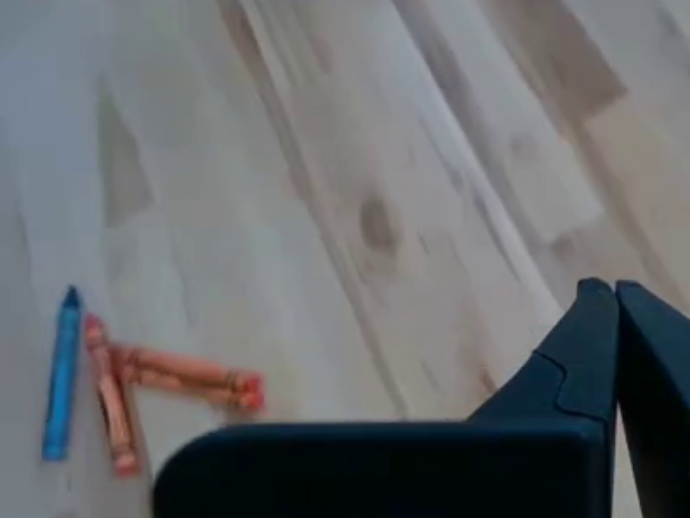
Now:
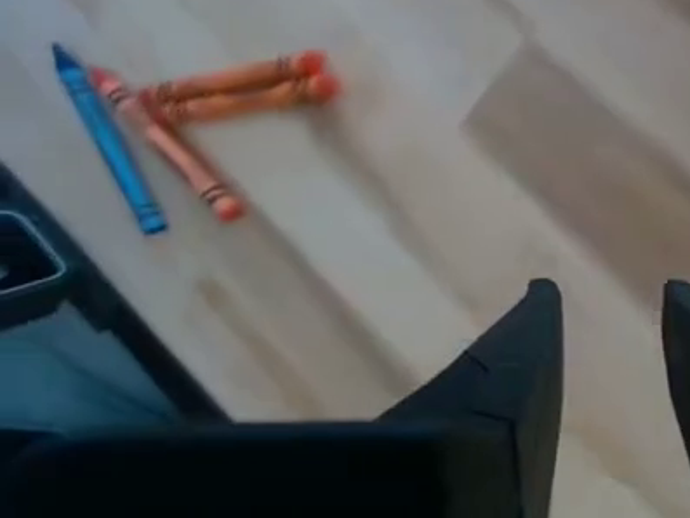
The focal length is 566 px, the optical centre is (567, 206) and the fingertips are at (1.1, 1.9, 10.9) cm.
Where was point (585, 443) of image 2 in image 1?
out of view
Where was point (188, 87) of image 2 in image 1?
[153, 361]
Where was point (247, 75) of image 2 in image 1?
[202, 372]
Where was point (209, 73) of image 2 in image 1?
[175, 357]
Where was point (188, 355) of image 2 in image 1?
out of view
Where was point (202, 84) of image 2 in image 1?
[165, 363]
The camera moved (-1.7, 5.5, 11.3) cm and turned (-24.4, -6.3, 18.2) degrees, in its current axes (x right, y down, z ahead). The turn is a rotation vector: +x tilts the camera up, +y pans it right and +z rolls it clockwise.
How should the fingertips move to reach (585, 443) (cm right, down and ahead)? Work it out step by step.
In image 1: out of view, so can't triangulate
Depth ≈ 20.7 cm
Right of the camera = (x - centre x) * depth / focal length = (585 - 567) * 20.7 / 566 = 0.7 cm
Down from the camera = (y - centre y) * depth / focal length = (443 - 206) * 20.7 / 566 = 8.7 cm
Offset = (right, down, depth) - fingertips = (0.7, 8.7, 20.7) - (1.1, 1.9, 10.9) = (-0.4, 6.8, 9.8) cm
Is that point where the fingertips would close? no
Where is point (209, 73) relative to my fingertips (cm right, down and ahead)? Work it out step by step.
In image 1: (175, 357)
Lens distortion: small
Corrected for the turn = (175, 357) rotated by (24.4, 6.3, -18.2) degrees = (301, 207)
Parallax in y = 207 - 73 = 134 px
Pixels from centre = 207 - 206 = 1 px
Depth = (focal length * move down - pixels from centre * move ahead) / parallax = (566 * 5.5 - 1 * 11.3) / 134 = (3113 - 11.3) / 134 = 3101.7 / 134 = 23.1 cm
Right of the camera ≈ -14.8 cm
Down from the camera ≈ -5.5 cm
Offset = (right, down, depth) - fingertips = (-14.8, -5.5, 23.1) - (1.1, 1.9, 10.9) = (-15.9, -7.4, 12.2) cm
Is that point where the fingertips would close? no
